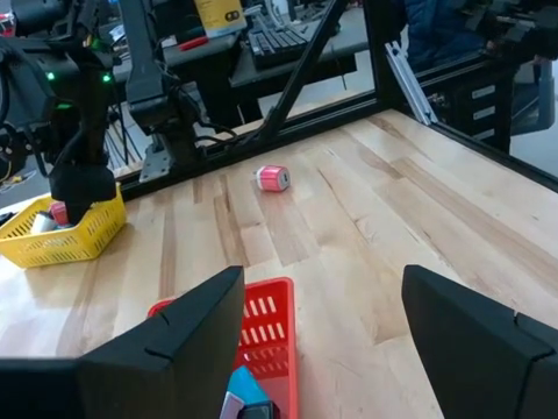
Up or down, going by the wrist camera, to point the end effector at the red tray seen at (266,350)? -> Down
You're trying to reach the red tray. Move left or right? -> Left
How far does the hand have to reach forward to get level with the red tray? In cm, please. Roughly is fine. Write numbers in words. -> Fourteen centimetres
